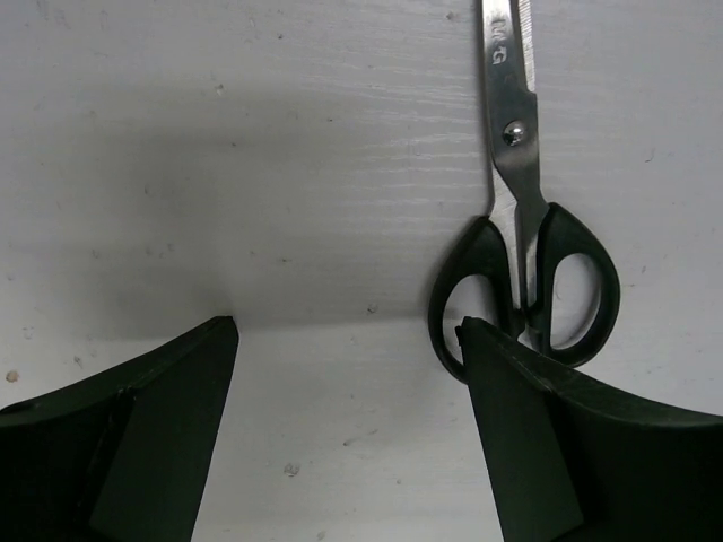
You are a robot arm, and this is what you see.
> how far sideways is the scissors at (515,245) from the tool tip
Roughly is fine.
Just about 5 cm to the right.
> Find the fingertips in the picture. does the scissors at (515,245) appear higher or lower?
In the picture, the scissors at (515,245) appears higher than the fingertips.
